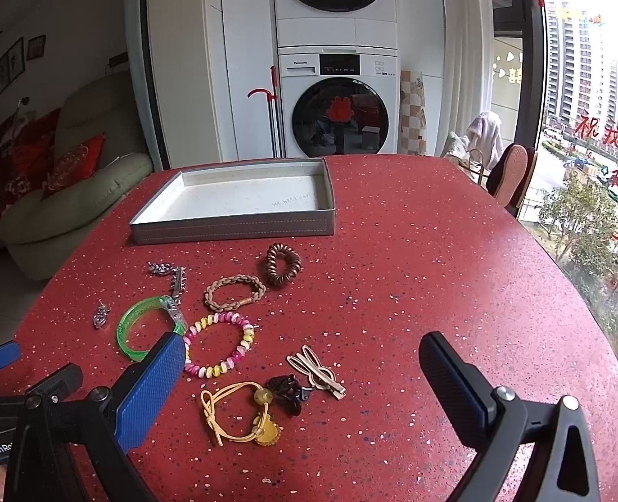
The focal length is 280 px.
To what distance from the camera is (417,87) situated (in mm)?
1229

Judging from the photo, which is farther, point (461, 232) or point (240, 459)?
point (461, 232)

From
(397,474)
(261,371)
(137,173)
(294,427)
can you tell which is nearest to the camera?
(397,474)

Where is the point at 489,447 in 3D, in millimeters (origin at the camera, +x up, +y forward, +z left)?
(-47, 43, -45)

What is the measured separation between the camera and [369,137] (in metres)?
1.347

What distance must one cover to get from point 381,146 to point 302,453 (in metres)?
1.466

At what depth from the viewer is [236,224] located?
13.45 inches

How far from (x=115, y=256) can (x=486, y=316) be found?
48.3 cm

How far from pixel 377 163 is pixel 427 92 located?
3.834ft

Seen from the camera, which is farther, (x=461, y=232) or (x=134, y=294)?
(x=461, y=232)

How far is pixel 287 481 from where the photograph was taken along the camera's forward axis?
13.2 cm

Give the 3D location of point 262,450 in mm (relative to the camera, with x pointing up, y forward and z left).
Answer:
(-135, 151, 31)

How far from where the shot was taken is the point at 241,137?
1385 mm

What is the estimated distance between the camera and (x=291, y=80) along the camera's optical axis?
3.841 ft

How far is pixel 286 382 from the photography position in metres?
0.172

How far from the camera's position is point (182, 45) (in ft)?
2.650

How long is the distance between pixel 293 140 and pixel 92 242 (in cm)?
116.4
